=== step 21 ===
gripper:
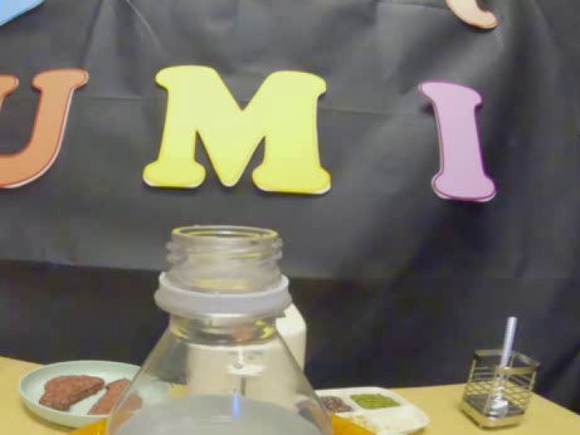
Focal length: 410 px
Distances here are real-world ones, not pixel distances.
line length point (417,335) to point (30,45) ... 41.5 in
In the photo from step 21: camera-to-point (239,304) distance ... 3.7 in
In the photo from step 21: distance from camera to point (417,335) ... 27.4 in
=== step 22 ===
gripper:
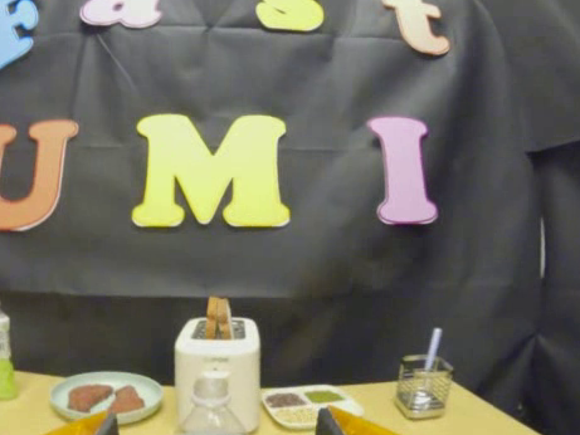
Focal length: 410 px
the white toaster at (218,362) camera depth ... 19.3 in
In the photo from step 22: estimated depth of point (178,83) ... 35.1 in
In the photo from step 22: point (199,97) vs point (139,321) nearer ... point (139,321)
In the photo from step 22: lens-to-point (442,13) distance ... 43.1 in
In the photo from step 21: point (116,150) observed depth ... 26.7 in
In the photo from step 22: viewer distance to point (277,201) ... 34.6 in
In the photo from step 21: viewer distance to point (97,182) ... 26.0 in
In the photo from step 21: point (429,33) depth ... 33.4 in
